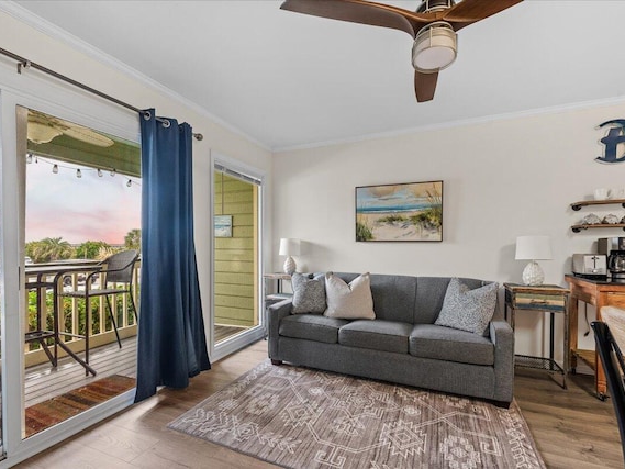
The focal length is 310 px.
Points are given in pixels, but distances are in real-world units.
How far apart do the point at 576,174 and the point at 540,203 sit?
0.41 m

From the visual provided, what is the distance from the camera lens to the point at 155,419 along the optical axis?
2.32 m

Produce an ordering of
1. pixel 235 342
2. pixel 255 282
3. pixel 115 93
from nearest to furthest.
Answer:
1. pixel 115 93
2. pixel 235 342
3. pixel 255 282

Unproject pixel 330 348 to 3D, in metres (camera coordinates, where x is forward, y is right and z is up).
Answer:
(2.94, 0.17, -1.08)

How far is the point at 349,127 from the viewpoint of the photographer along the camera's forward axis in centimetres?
366

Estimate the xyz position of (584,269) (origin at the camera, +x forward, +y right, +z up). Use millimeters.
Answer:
(2784, 2557, -329)

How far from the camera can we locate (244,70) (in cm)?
252

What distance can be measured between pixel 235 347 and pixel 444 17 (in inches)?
143

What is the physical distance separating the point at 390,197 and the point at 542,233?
1610mm

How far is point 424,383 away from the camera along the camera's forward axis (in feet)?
8.42

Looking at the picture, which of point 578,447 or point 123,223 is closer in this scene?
point 578,447

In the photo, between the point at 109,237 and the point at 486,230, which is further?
the point at 486,230

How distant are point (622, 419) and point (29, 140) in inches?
122

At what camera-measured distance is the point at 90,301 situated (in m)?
3.19

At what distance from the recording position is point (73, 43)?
2162 millimetres

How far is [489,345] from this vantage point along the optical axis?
237 centimetres

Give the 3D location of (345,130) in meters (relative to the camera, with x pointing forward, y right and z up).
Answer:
(3.73, 0.41, 1.26)

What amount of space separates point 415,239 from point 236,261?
252cm

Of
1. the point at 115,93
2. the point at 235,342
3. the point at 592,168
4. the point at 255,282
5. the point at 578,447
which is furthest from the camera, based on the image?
the point at 255,282

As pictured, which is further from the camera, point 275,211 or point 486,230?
point 275,211

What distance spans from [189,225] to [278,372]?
5.40ft

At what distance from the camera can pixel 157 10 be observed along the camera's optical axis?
6.22 feet

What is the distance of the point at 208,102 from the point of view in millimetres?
3115
